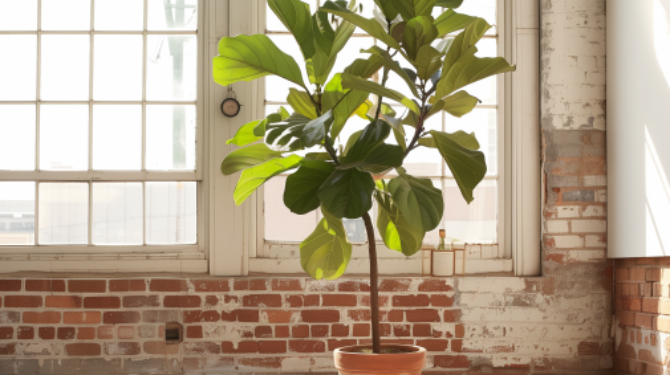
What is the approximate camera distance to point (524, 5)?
14.4ft

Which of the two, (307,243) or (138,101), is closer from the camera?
(307,243)

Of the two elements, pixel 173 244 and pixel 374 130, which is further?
pixel 173 244

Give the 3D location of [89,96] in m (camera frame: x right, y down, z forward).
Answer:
(-1.33, -0.50, 4.28)

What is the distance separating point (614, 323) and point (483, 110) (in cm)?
134

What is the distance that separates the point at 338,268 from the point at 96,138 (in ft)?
5.81

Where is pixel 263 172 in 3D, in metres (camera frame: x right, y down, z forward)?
(-0.30, -0.06, 3.26)

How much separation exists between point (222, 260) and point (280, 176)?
0.55 meters

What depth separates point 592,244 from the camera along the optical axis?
14.1 ft

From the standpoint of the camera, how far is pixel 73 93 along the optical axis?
428 centimetres

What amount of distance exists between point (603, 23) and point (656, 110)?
801mm

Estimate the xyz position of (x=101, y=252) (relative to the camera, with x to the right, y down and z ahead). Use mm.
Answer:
(-1261, 351, 4247)

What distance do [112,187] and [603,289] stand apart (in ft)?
8.85

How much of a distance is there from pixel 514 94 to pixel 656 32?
32.7 inches

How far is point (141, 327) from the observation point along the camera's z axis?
161 inches

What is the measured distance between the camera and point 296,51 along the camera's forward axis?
4372 millimetres

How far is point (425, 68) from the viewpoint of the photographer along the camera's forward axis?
3.06 m

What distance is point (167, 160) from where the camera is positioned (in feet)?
14.1

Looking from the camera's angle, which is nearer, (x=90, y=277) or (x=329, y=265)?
(x=329, y=265)

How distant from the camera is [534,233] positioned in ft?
14.2

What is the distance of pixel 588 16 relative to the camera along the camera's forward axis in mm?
4340
